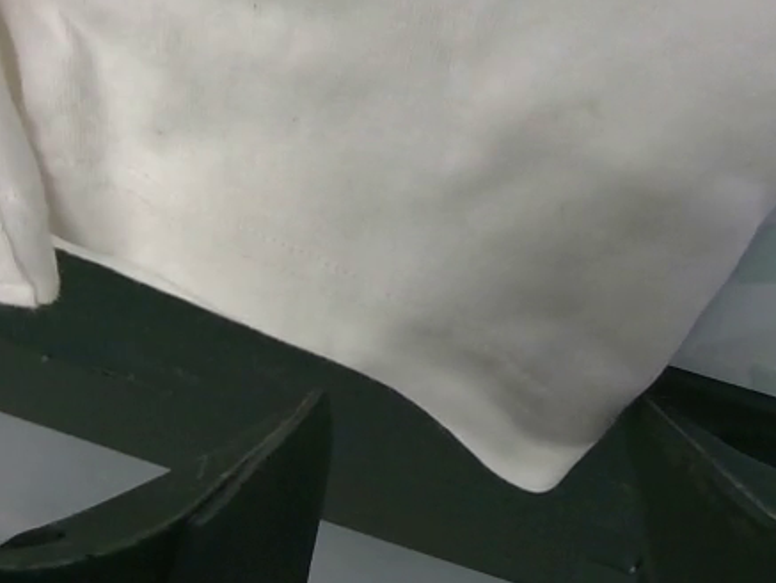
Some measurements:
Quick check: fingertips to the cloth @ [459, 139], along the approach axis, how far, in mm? 17 mm
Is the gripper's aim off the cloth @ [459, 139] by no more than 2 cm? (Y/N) N
